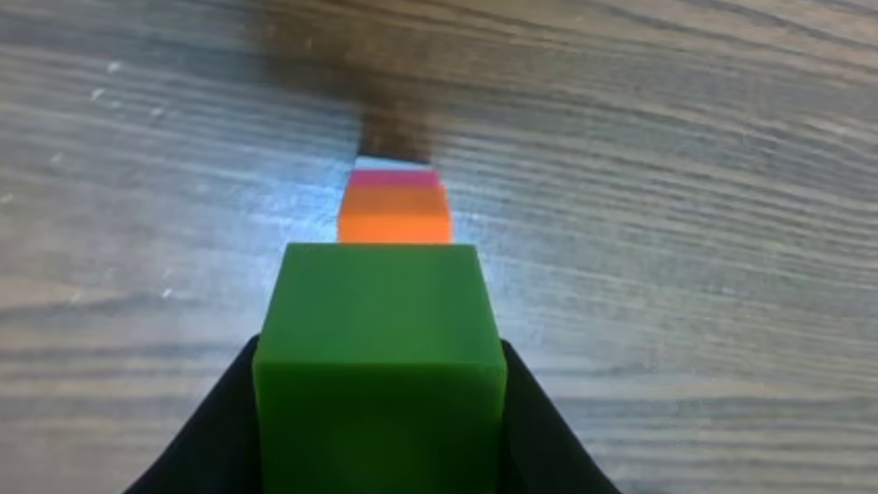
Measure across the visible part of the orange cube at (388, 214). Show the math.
Physical size: about 2.7 cm
Endpoints: (339, 214), (451, 214)
Apparent size = 451 - 339 = 112 px
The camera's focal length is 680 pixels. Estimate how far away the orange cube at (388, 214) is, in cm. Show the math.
Depth = focal length * physical size / apparent size = 680 * 2.7 / 112 = 16.4 cm
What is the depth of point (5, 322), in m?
0.24
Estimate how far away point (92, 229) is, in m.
0.24
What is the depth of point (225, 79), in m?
0.22
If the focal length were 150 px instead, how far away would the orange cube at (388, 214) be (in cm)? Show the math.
Depth = focal length * physical size / apparent size = 150 * 2.7 / 112 = 3.6 cm
